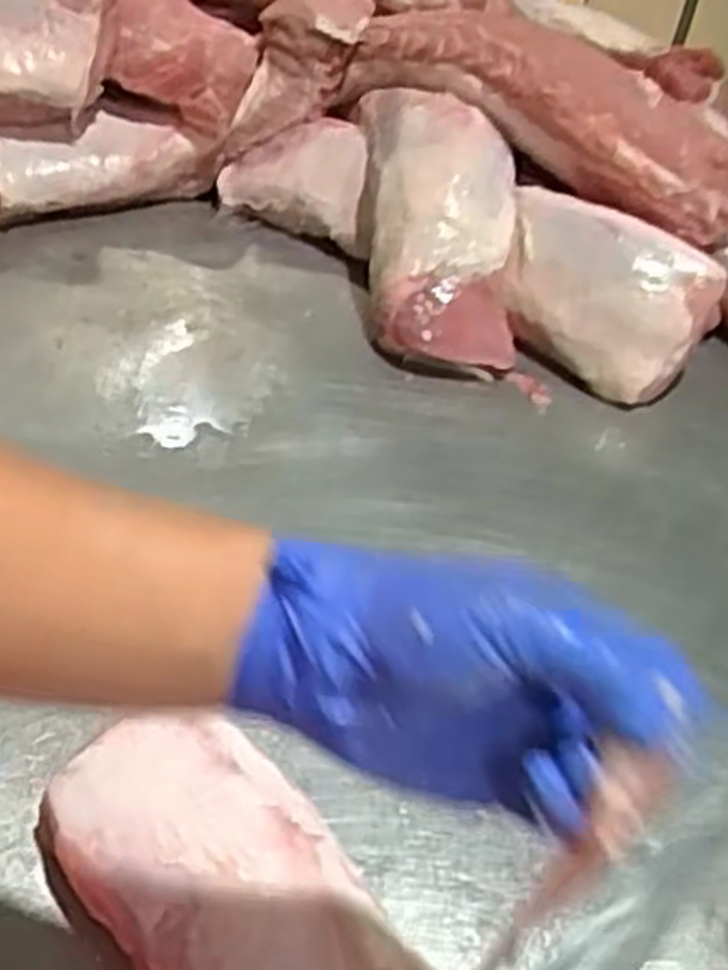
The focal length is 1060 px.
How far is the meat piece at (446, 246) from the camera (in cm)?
95.6
